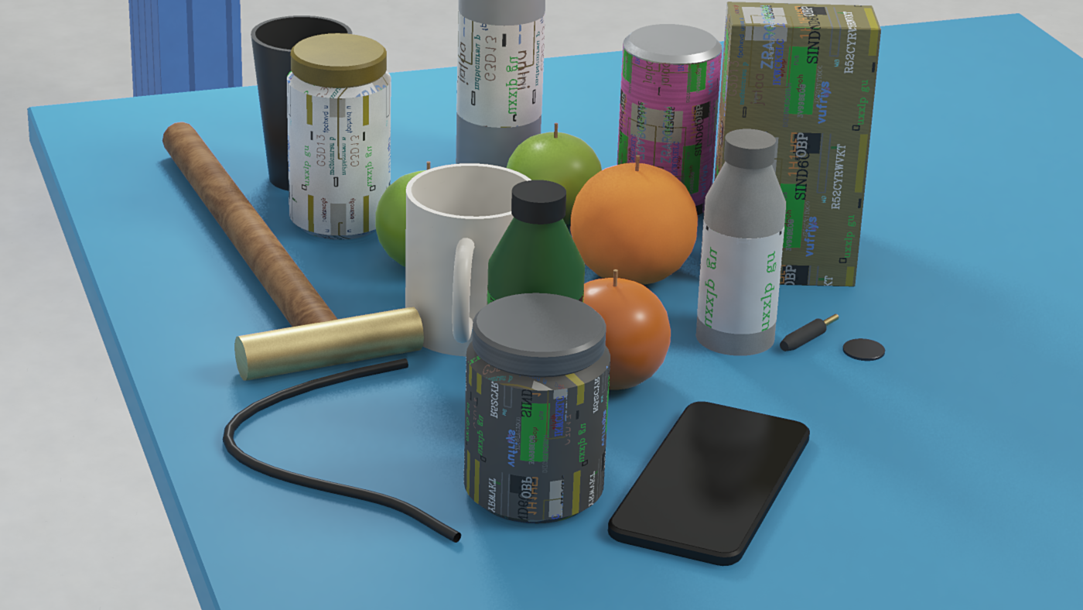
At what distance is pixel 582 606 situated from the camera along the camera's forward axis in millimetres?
1232

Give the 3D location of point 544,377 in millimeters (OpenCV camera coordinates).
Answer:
(2, 38, 1257)

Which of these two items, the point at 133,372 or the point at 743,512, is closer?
the point at 743,512

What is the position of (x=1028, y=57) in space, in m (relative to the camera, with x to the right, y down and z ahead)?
(0.390, -0.198, 1.937)

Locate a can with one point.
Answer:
(671, 103)

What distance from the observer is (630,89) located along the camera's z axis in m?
1.605

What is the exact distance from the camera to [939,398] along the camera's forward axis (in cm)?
143.6

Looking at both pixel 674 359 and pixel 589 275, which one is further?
pixel 589 275

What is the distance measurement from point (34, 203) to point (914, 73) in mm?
1991

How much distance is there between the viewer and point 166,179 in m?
1.678

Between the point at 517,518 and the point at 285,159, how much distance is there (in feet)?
1.477

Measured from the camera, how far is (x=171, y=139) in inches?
66.46

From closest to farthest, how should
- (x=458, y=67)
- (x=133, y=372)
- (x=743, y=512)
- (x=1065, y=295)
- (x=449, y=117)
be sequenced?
(x=743, y=512) → (x=133, y=372) → (x=1065, y=295) → (x=458, y=67) → (x=449, y=117)

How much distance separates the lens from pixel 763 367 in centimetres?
146.3

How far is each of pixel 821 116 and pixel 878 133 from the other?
0.956 ft

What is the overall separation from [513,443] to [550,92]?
615 millimetres

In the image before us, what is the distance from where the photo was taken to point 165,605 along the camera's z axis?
268.2 centimetres

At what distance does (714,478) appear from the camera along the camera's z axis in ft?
4.368
